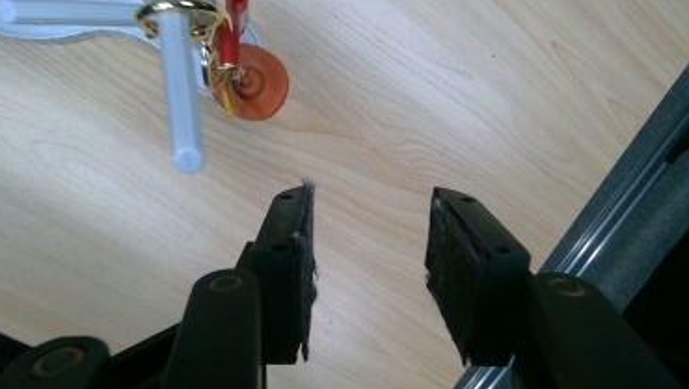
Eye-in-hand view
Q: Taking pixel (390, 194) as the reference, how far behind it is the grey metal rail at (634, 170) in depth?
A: About 88.5 cm.
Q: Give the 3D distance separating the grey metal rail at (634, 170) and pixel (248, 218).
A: About 131.0 cm.
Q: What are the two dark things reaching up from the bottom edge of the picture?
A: black gripper fingers
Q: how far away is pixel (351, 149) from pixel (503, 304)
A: About 25.6 cm.
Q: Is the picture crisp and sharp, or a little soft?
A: a little soft
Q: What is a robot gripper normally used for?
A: It is used to grasp and hold objects.
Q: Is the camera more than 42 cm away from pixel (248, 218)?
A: Nope.
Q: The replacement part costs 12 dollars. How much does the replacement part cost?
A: The replacement part costs 12 dollars.
